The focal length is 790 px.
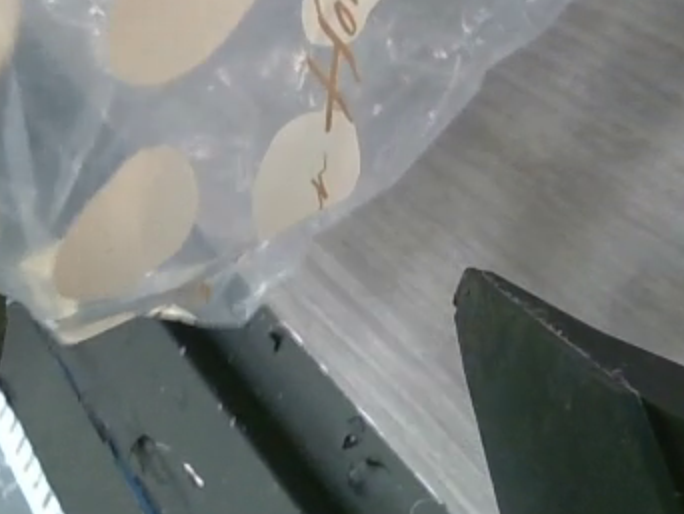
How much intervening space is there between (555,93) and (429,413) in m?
0.10

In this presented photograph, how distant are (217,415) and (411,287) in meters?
0.10

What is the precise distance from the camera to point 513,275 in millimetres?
229

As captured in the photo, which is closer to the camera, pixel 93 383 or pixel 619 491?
pixel 619 491

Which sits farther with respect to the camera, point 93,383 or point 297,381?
point 93,383

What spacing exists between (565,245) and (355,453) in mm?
107

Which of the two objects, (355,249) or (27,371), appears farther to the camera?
(27,371)

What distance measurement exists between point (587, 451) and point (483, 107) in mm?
152

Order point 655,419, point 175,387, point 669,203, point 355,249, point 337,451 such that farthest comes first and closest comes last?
1. point 175,387
2. point 337,451
3. point 355,249
4. point 669,203
5. point 655,419

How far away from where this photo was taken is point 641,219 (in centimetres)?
20.9

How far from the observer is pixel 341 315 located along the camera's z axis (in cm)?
26.4

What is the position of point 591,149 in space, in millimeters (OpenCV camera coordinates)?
(66, -29, 216)

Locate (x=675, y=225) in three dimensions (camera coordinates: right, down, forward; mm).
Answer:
(81, -8, 204)

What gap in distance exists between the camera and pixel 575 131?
21.9 cm

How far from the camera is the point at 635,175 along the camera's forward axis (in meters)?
0.21

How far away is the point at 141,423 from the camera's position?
0.32 m

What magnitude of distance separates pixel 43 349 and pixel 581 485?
1.032 ft

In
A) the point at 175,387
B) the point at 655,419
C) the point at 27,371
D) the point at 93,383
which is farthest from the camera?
the point at 27,371

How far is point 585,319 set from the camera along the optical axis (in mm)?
216

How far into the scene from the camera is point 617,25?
213 millimetres

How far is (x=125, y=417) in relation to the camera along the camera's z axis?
0.33 meters

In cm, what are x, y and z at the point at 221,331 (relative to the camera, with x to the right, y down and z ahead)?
(-4.9, 2.9, 31.3)
